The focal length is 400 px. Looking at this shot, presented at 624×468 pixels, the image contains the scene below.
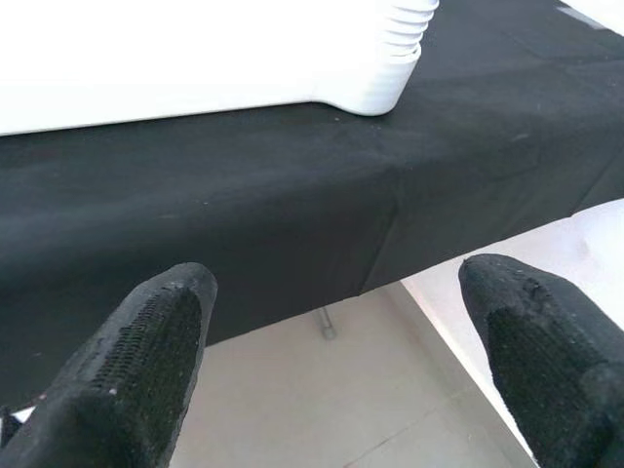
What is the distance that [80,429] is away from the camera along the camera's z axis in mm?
56

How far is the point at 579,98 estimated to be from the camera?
1.039 feet

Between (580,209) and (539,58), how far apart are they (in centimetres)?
13.8

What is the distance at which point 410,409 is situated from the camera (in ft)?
2.924

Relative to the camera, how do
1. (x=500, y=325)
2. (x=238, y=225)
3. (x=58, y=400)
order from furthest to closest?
(x=238, y=225) → (x=500, y=325) → (x=58, y=400)

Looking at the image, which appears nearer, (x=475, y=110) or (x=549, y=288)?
(x=549, y=288)

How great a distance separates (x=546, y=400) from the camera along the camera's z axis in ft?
0.220

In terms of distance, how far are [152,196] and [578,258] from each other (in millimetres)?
653

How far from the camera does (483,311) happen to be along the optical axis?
3.37 inches

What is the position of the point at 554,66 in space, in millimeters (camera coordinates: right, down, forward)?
(210, -146, 350)

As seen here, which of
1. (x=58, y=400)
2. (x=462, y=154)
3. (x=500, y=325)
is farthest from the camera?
(x=462, y=154)

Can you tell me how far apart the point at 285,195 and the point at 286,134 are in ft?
0.128

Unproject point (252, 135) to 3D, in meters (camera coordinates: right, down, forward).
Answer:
(-0.032, -0.048, 0.198)

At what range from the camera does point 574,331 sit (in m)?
0.064

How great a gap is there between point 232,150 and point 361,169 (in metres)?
0.065

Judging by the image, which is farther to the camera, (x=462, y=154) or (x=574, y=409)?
(x=462, y=154)

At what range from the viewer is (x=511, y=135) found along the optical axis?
0.262 meters

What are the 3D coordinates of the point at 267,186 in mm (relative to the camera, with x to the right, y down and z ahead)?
(-22, -21, 183)

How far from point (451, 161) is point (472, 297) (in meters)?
0.156

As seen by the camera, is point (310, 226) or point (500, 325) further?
point (310, 226)

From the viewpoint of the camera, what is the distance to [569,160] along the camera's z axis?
29.0 cm

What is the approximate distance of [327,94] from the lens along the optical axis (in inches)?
8.51

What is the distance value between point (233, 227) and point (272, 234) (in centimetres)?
1.9
